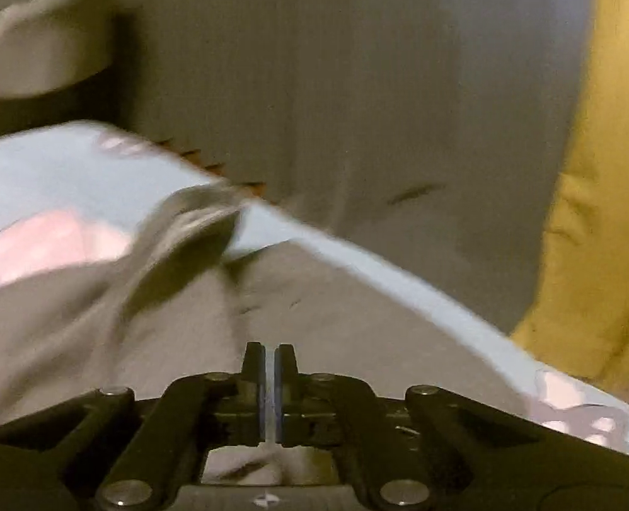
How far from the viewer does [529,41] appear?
2.033 feet

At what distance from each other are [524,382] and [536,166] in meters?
0.52

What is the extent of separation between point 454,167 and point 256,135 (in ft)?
1.86

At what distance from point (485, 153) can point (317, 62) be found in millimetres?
408

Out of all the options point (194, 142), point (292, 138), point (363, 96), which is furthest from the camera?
point (194, 142)

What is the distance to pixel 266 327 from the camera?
0.913 ft

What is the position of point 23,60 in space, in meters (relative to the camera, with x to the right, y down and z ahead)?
(-0.826, -0.566, 1.084)

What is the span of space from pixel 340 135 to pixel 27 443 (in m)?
0.96

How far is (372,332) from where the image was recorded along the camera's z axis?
0.911 ft

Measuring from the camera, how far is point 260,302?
29.4cm

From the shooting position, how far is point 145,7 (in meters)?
1.30

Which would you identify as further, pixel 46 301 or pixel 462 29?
pixel 462 29

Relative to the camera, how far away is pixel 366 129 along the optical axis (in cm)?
92.3

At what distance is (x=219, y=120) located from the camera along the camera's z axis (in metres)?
1.28

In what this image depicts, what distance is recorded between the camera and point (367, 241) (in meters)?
0.96

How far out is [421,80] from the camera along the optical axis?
78.5cm

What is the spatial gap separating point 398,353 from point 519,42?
1.955 feet

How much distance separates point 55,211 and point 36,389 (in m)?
0.24

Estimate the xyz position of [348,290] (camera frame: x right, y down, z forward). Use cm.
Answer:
(2.2, 2.2, 30.4)

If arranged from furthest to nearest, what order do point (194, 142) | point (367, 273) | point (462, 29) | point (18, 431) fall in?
point (194, 142) > point (462, 29) > point (367, 273) > point (18, 431)

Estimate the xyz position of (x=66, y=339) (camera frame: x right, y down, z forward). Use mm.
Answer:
(-148, 52, 254)

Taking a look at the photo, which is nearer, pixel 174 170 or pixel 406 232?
pixel 174 170

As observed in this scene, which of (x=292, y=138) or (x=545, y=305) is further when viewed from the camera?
(x=292, y=138)
